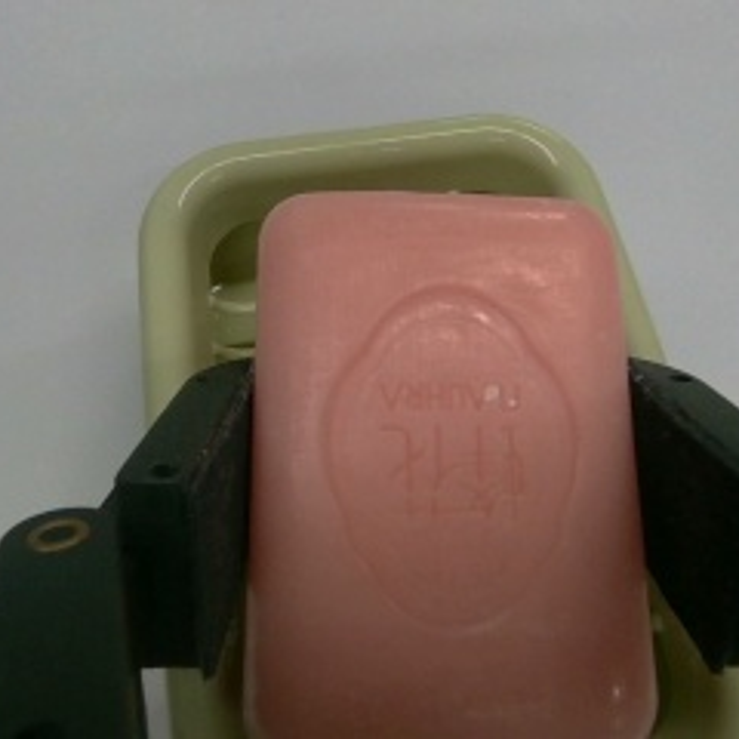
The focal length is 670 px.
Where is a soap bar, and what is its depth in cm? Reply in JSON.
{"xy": [444, 617], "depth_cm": 7.7}
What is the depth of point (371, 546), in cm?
7.8
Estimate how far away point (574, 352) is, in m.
0.085
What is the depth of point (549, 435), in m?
0.082
